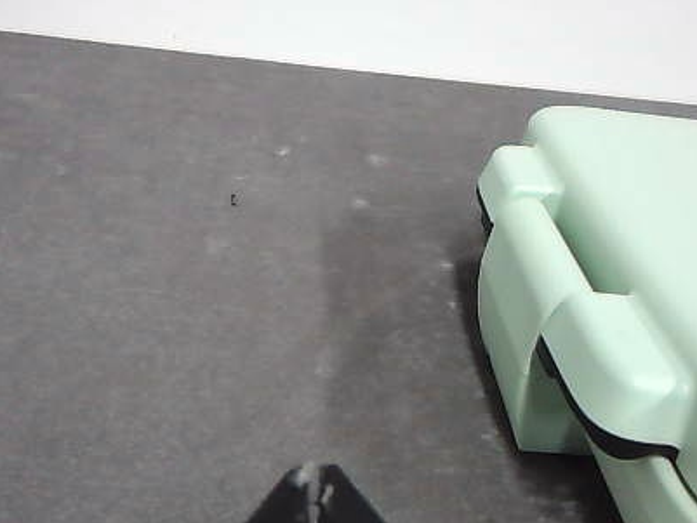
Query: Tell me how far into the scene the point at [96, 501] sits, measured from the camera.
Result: 257 millimetres.
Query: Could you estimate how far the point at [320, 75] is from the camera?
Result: 684 millimetres.
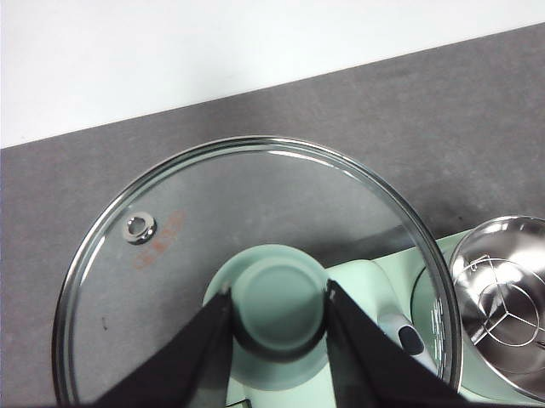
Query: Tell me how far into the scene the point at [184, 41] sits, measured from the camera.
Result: 482 millimetres.
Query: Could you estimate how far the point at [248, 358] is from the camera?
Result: 110 millimetres.
